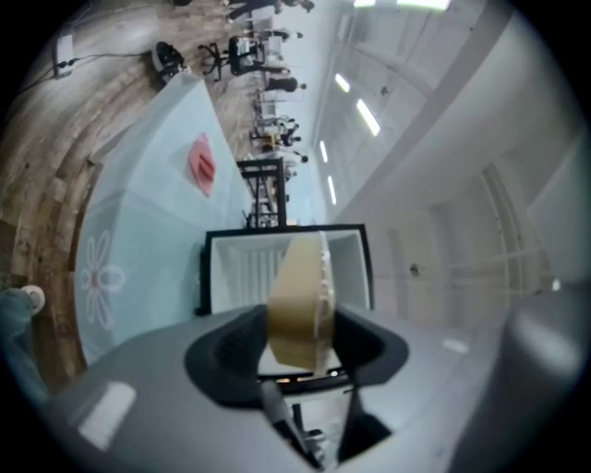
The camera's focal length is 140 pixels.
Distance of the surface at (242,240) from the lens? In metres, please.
0.366 metres

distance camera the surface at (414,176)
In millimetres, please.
1278 millimetres

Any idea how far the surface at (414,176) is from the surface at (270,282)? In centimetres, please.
187.5 centimetres

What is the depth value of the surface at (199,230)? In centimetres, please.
34.6 centimetres

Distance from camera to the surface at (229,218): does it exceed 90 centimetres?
no

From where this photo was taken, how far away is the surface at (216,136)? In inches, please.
15.8 inches

